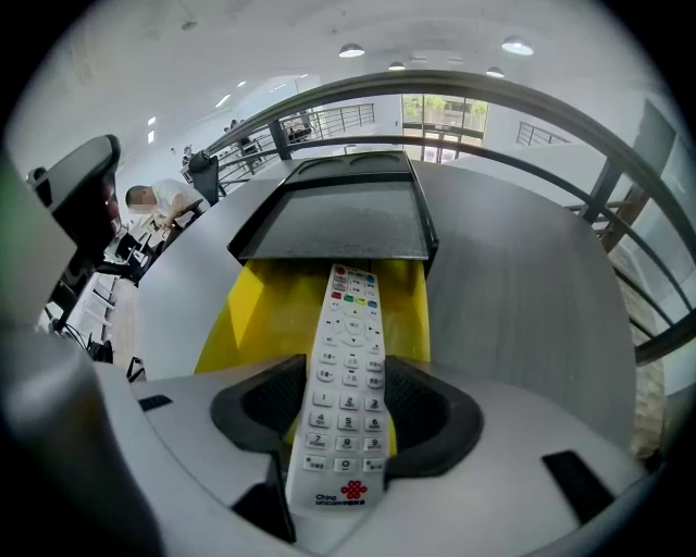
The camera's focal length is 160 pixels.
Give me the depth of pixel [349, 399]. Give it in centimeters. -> 8.5
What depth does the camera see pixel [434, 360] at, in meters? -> 0.167
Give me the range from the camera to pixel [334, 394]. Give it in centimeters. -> 8.5
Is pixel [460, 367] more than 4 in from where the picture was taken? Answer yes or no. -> yes
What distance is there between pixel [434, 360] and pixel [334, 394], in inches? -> 5.5
